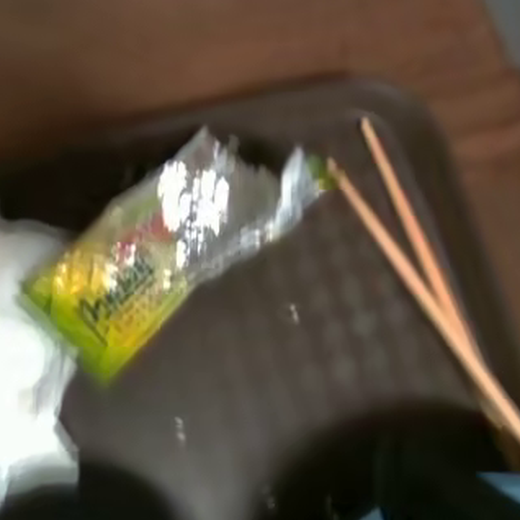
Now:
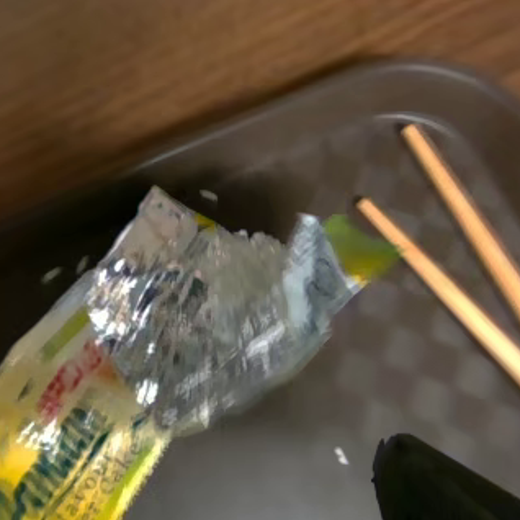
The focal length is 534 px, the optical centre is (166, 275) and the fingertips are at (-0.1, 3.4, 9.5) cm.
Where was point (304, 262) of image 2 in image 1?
[293, 173]
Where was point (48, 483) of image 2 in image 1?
[116, 302]
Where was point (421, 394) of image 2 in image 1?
[346, 283]
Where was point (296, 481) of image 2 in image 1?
[263, 325]
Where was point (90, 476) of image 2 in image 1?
[141, 303]
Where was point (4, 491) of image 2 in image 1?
[89, 301]
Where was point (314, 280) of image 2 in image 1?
[297, 185]
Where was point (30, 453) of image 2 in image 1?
[107, 282]
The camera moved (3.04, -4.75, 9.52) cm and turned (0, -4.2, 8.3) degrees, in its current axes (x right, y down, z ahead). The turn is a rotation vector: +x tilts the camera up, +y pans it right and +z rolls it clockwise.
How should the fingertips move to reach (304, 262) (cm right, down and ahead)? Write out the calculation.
In image 1: (293, 173)
Lens distortion: small
Without the rotation = (293, 173) rotated by (0, 4.2, -8.3) degrees = (318, 151)
Disparity in y = 151 - 262 = -111 px
Pixels from centre = 151 - 275 = -124 px
Depth = (focal length * move down - pixels from centre * move ahead) / disparity = (534 * (-4.75) - (-124) * 9.52) / (-111) = (-2536.5 - (-1180.48)) / (-111) = -1356.02 / (-111) = 12.2 cm
Right of the camera = (x - centre x) * depth / focal length = (304 - 166) * 12.2 / 534 = 3.2 cm
Down from the camera = (y - centre y) * depth / focal length = (262 - 275) * 12.2 / 534 = -0.3 cm
Offset = (right, down, depth) - fingertips = (3.2, -0.3, 12.2) - (-0.1, 3.4, 9.5) = (3.3, -3.7, 2.7) cm
Between the fingers? no
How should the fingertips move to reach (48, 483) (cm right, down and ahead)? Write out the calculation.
In image 1: (116, 302)
Lens distortion: small
Without the rotation = (116, 302) rotated by (0, 4.2, -8.3) degrees = (160, 306)
Disparity in y = 306 - 483 = -177 px
Pixels from centre = 306 - 275 = 31 px
Depth = (focal length * move down - pixels from centre * move ahead) / disparity = (534 * (-4.75) - 31 * 9.52) / (-177) = (-2536.5 - 295.12) / (-177) = -2831.62 / (-177) = 16.0 cm
Right of the camera = (x - centre x) * depth / focal length = (48 - 166) * 16.0 / 534 = -3.5 cm
Down from the camera = (y - centre y) * depth / focal length = (483 - 275) * 16.0 / 534 = 6.2 cm
Offset = (right, down, depth) - fingertips = (-3.5, 6.2, 16.0) - (-0.1, 3.4, 9.5) = (-3.4, 2.8, 6.5) cm
Between the fingers? no
